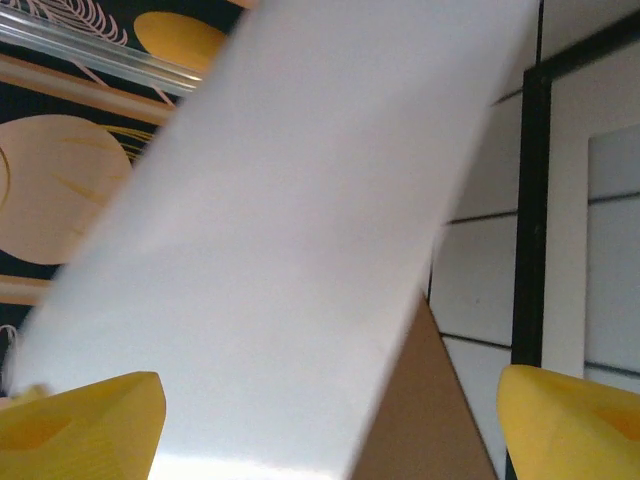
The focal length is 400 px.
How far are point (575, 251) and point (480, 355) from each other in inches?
4.08

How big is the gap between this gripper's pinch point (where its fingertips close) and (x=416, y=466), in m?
0.303

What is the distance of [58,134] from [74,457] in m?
0.758

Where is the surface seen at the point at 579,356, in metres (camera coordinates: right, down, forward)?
(0.156, 0.067, 0.235)

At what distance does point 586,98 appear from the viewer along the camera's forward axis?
0.261 meters

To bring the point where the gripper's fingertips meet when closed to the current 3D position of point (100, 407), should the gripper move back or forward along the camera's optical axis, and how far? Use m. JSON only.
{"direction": "back", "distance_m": 0.020}

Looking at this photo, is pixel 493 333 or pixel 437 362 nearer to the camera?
pixel 493 333

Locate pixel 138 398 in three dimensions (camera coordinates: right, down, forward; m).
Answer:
(-0.038, 0.032, 0.082)

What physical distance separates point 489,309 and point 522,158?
0.117 m

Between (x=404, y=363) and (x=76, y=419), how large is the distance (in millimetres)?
344

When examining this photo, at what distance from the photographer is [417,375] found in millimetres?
358

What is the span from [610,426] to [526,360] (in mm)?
226

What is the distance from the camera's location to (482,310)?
30.7 cm

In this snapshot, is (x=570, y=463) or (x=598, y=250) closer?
(x=570, y=463)

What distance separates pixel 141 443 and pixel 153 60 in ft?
2.516

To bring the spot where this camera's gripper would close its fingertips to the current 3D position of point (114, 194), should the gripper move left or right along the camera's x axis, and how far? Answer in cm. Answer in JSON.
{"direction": "left", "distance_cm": 36.5}

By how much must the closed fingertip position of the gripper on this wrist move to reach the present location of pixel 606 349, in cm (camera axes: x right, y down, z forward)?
(16.2, 2.6, 13.1)

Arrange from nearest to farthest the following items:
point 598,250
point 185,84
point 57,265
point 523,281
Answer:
point 598,250
point 523,281
point 57,265
point 185,84

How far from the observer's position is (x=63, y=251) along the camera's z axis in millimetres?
656

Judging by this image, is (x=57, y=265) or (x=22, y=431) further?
(x=57, y=265)

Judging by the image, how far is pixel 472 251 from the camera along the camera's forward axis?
1.074 ft

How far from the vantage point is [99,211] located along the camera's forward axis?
68.2cm

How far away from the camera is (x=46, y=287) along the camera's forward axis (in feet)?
2.110

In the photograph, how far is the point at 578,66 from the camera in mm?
269

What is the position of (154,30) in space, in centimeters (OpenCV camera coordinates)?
(-26.6, -34.4, 63.0)

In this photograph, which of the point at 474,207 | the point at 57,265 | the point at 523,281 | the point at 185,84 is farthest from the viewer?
the point at 185,84

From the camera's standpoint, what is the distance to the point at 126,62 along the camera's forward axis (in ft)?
2.282
